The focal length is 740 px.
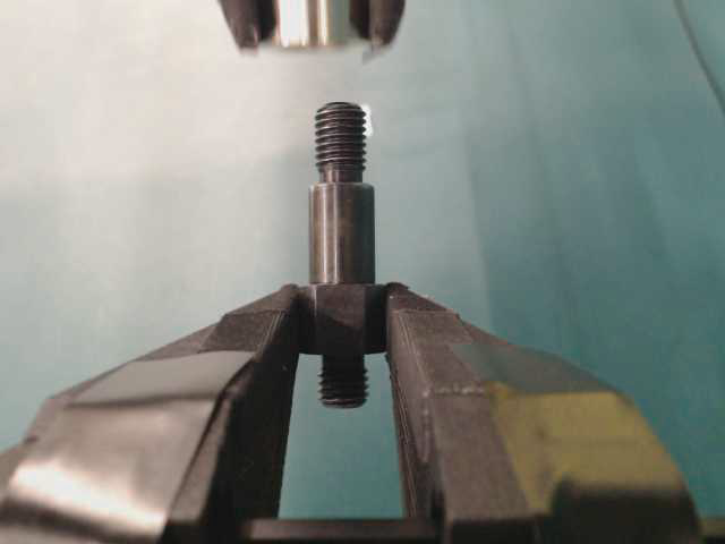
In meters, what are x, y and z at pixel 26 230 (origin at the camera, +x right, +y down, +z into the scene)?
(-0.114, -0.018, 0.253)

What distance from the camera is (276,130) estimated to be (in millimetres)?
260

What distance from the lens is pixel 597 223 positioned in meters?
0.23

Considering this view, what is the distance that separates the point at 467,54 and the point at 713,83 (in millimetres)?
85

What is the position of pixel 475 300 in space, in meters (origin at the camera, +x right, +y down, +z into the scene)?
(0.036, 0.006, 0.228)

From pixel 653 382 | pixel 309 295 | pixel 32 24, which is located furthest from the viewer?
pixel 32 24

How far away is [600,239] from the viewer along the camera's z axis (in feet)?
0.76

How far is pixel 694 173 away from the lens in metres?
0.24

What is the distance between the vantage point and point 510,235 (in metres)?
0.23

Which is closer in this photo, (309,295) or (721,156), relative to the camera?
(309,295)

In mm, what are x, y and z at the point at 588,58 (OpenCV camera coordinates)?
(82, -80, 261)

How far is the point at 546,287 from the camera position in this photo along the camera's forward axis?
22.7 cm

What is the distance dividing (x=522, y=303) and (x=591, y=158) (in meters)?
0.06

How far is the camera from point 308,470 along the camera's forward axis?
0.698 feet

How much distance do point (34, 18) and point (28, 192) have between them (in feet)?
0.27

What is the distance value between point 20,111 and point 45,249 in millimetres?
61

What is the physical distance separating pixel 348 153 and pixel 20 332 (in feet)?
0.47

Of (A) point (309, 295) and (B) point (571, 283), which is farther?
(B) point (571, 283)

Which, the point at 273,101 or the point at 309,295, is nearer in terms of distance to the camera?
the point at 309,295

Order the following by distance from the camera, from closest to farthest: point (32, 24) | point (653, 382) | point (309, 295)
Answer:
point (309, 295)
point (653, 382)
point (32, 24)

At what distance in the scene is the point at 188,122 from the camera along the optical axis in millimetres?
265

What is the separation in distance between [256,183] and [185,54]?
0.214 ft

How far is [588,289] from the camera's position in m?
0.23
